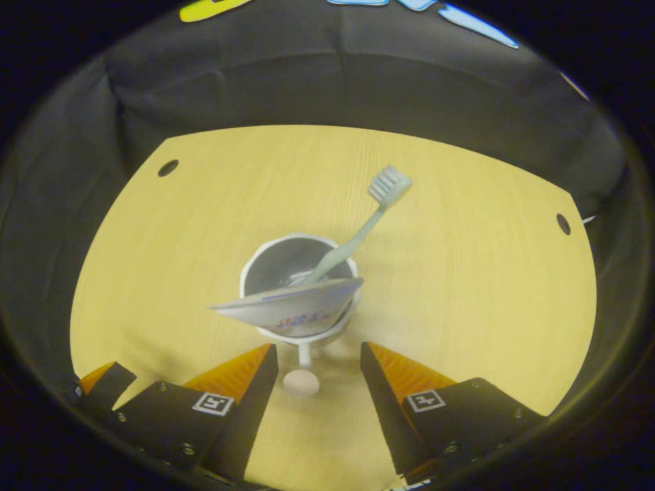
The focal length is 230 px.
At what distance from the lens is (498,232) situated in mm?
278

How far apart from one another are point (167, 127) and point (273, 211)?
0.581 metres

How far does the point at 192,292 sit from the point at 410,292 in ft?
0.909

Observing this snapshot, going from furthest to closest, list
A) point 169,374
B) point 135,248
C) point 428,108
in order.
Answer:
point 428,108 > point 135,248 > point 169,374

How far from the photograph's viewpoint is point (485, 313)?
221 millimetres

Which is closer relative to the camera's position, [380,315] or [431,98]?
[380,315]

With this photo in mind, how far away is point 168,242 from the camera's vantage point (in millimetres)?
285

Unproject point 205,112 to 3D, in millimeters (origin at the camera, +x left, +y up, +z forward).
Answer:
(339, 433, 445)

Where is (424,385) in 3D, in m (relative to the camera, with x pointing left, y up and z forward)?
(-0.050, -0.079, 0.081)

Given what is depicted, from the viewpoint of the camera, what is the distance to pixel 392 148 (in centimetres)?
37.2

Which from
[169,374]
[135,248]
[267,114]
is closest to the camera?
[169,374]

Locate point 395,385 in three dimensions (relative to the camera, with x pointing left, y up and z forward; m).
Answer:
(-0.035, -0.079, 0.085)

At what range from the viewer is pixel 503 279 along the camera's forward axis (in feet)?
0.792

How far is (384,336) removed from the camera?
22.0 centimetres

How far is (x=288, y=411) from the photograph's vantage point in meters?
0.177

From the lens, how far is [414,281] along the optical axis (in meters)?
0.250

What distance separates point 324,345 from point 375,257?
0.435ft

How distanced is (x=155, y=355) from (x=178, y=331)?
69 mm

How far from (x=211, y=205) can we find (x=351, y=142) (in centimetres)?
28.8

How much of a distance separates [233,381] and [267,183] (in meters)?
0.317

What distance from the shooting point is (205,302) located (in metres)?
0.241

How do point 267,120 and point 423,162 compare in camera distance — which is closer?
point 423,162

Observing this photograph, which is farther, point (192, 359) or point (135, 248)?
point (135, 248)
